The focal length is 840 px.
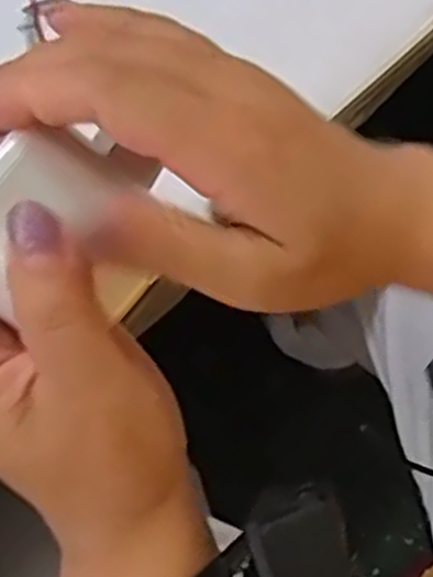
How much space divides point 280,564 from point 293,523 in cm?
1.4

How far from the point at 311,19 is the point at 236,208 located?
224 mm

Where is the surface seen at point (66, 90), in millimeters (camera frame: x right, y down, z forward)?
(-40, -53, 224)

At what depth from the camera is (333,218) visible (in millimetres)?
245

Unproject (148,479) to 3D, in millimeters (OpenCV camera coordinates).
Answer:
(-19, 56, 255)

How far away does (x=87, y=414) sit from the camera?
23.9cm

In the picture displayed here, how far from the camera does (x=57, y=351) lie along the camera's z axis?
231 millimetres

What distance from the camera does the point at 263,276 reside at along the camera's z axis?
0.242 m

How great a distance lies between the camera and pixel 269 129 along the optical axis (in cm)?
23.7

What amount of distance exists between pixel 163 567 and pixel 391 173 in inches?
5.71

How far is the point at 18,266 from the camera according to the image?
22.6 centimetres

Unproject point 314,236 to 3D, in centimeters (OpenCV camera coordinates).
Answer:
(2.9, -1.5, 24.2)

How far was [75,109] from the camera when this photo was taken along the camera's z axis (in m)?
0.224

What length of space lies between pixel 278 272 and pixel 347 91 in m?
0.205

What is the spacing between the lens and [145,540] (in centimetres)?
26.3

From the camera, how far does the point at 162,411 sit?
26.0cm

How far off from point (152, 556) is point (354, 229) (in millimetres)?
117
